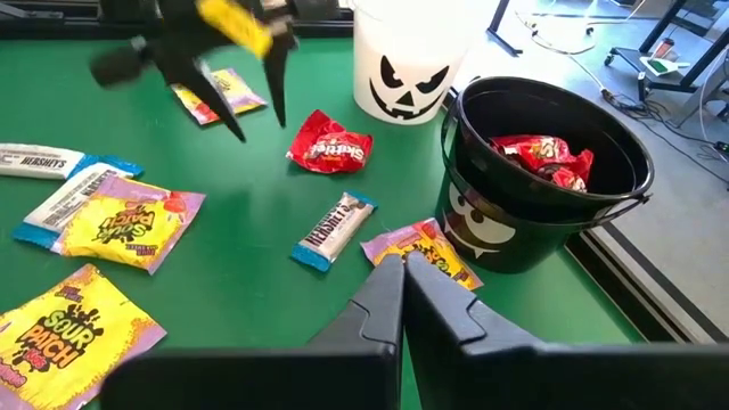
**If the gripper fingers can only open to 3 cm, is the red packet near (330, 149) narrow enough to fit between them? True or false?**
false

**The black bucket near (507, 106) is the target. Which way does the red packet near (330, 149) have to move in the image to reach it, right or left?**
right

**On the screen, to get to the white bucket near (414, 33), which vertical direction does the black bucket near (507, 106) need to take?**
up

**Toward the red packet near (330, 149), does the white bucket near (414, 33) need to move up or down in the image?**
down

